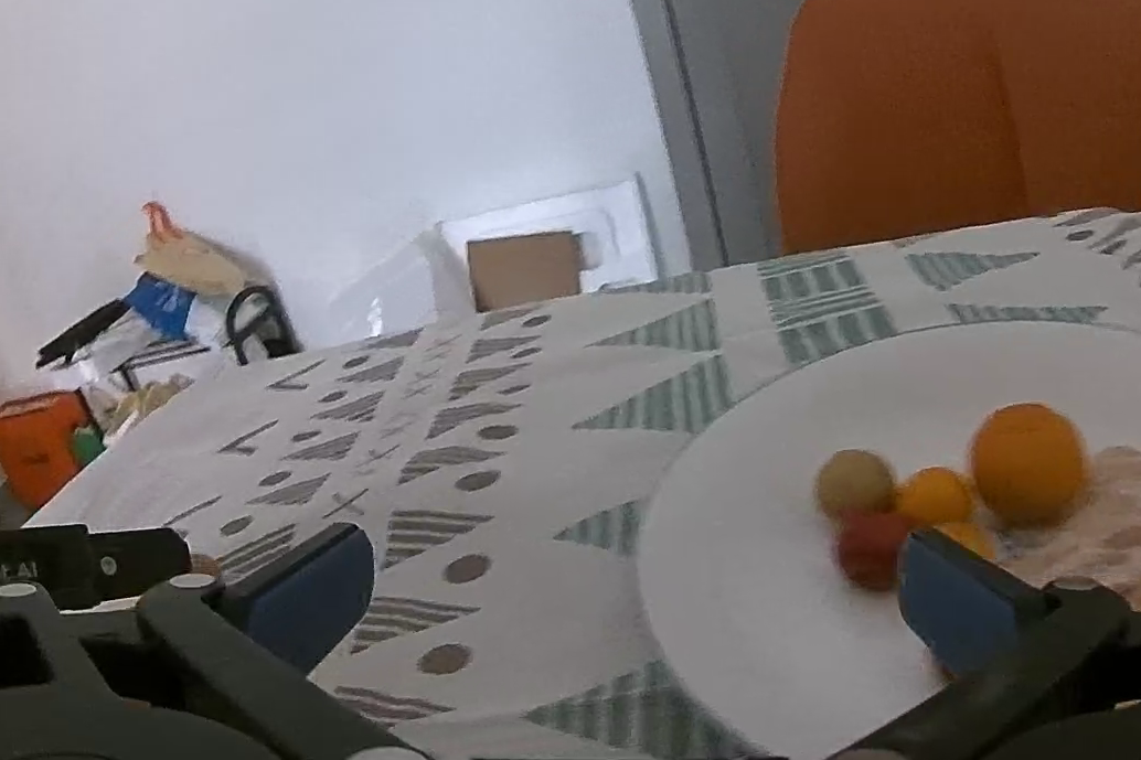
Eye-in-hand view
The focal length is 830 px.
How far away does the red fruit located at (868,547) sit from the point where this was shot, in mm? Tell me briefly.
It's roughly 227 mm from the lens.
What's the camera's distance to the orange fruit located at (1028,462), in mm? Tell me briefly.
About 228 mm.
